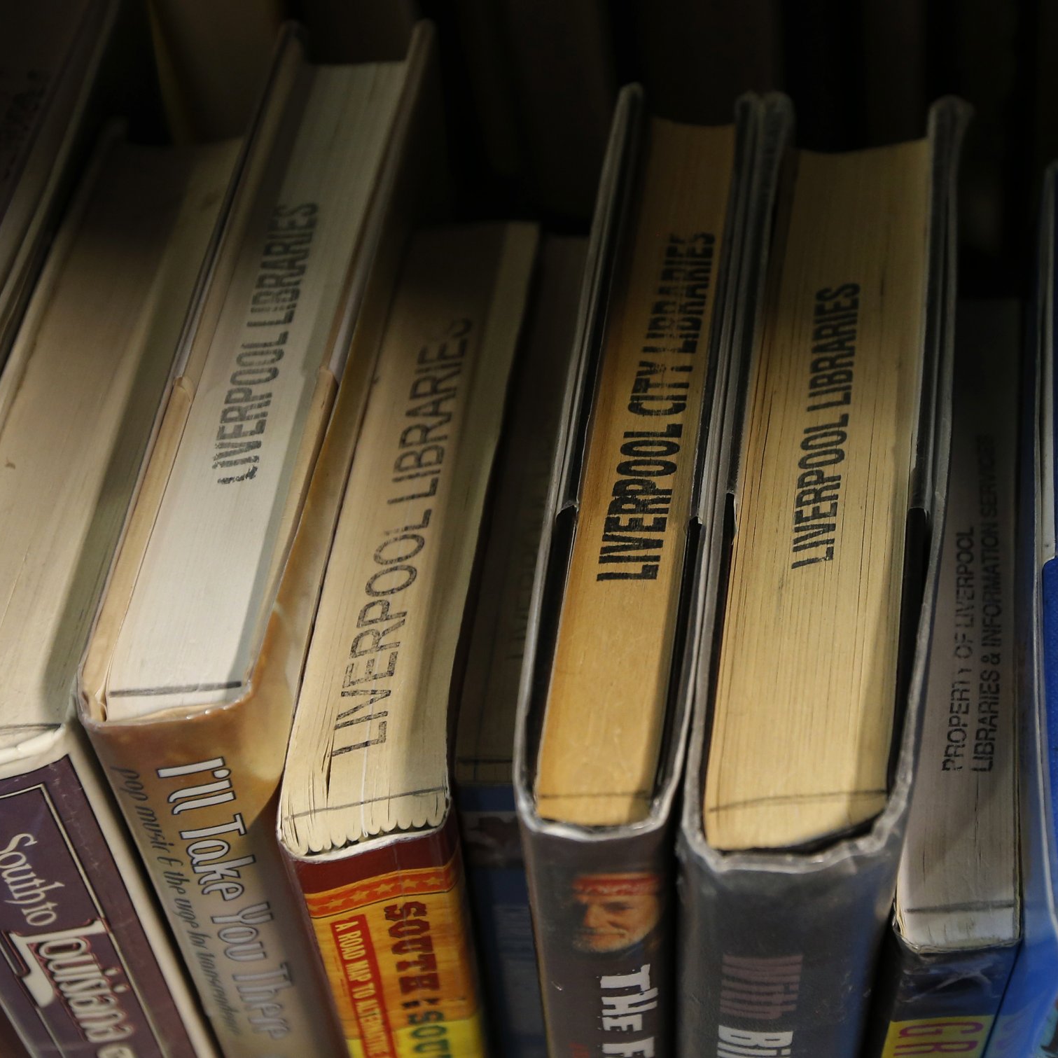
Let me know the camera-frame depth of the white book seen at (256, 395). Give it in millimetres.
Roughly 362 millimetres
